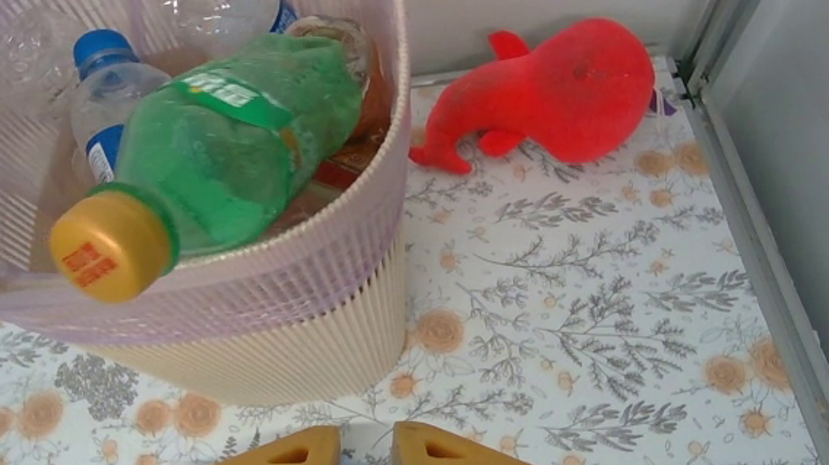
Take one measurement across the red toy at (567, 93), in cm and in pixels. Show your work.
Real size ≈ 19.4 cm
Edge pixels: (432, 113), (655, 81)
Size in the image = √((655 − 432)² + (113 − 81)²) = 225 px
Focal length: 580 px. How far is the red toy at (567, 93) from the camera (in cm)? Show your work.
Depth = focal length × real size / size in the image = 580 × 19.4 / 225 = 50.0 cm
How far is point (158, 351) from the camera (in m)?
0.297
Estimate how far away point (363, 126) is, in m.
0.298
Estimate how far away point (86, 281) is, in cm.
15.7
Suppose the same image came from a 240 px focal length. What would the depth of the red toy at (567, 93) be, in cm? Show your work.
Depth = focal length × real size / size in the image = 240 × 19.4 / 225 = 20.7 cm
